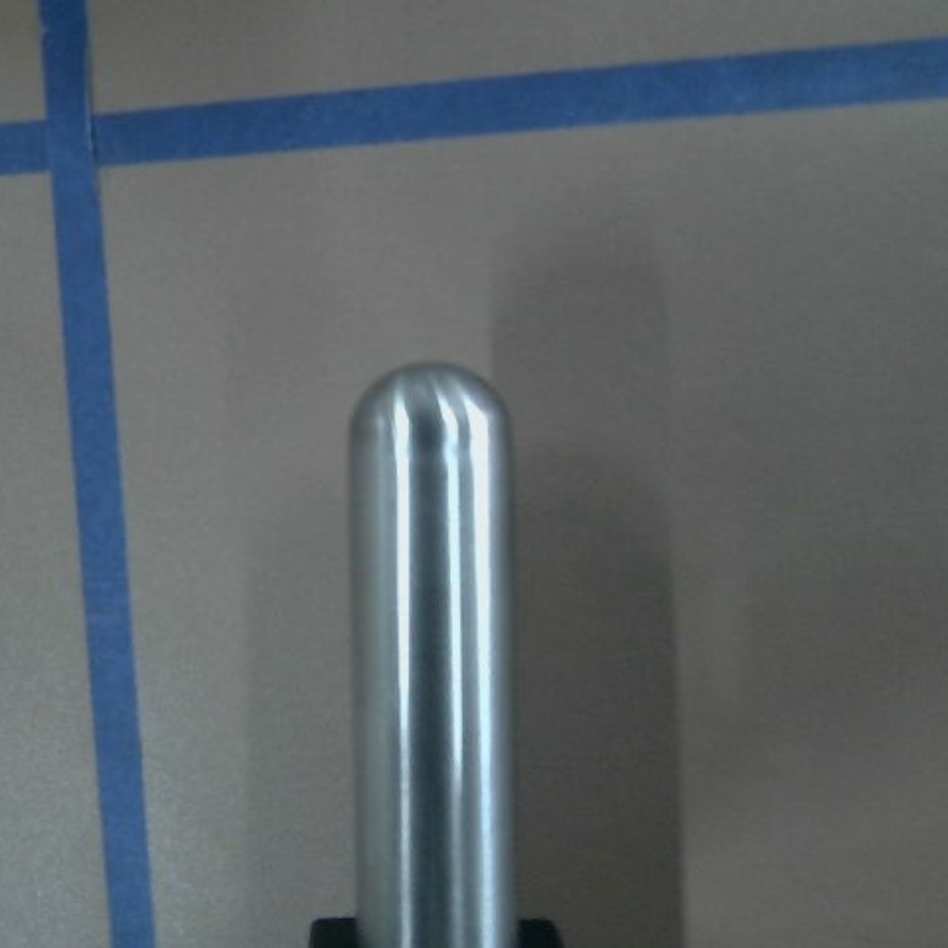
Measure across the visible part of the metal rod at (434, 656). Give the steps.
True span: about 2.3 cm
Endpoints: (356, 658), (510, 655)
Span in the image = sqrt((510 - 356)^2 + (658 - 655)^2) = 154 px
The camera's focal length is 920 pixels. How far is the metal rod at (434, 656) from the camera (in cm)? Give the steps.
Distance from the camera = focal length * true span / span in the image = 920 * 2.3 / 154 = 13.7 cm
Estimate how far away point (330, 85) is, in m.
0.17
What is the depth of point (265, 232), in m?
0.17
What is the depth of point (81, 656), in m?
0.19
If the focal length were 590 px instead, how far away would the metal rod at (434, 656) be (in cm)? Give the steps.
Distance from the camera = focal length * true span / span in the image = 590 * 2.3 / 154 = 8.8 cm
